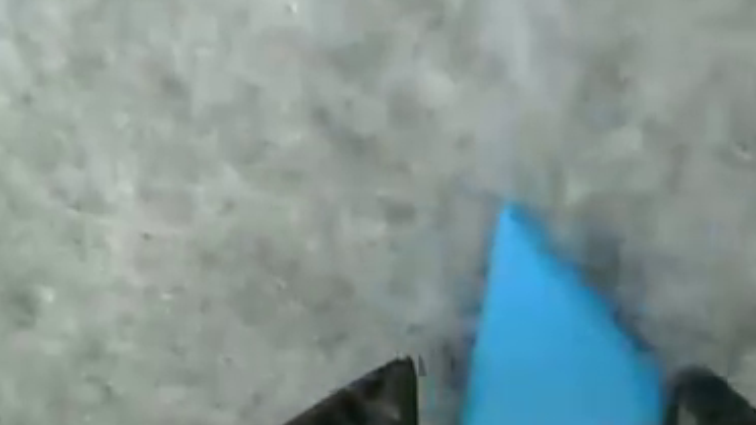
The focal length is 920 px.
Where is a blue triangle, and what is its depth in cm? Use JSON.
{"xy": [563, 387], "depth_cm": 12.9}
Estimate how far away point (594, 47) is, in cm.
11.2
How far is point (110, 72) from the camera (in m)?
0.122
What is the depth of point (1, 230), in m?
0.137
